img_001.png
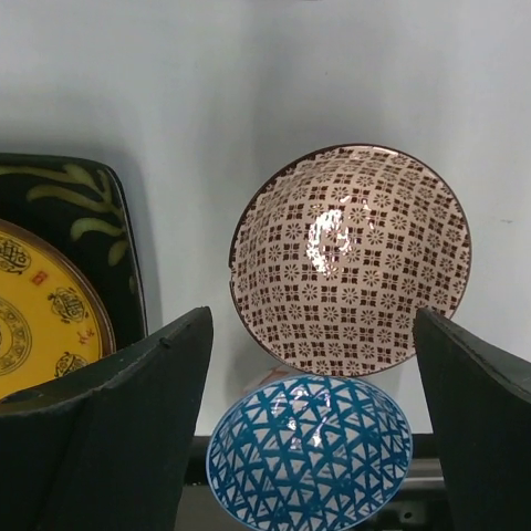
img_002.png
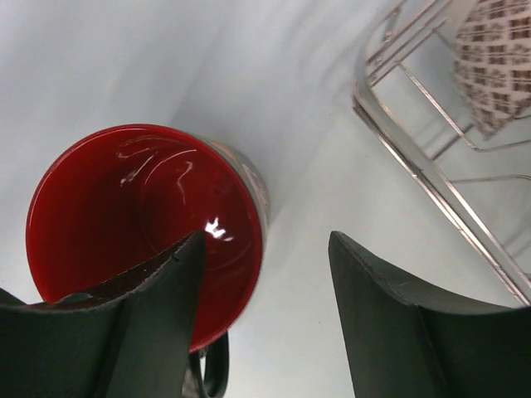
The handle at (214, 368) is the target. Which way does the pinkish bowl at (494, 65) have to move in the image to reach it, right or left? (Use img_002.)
Left.
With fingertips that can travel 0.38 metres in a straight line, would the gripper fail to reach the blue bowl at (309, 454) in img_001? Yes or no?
No.
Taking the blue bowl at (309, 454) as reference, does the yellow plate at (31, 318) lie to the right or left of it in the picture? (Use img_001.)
Left.
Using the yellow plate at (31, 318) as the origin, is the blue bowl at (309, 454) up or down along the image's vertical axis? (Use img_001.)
Down.
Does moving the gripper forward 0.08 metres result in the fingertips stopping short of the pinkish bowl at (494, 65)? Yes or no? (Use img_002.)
No.
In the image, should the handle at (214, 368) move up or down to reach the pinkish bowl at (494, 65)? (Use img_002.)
Up.
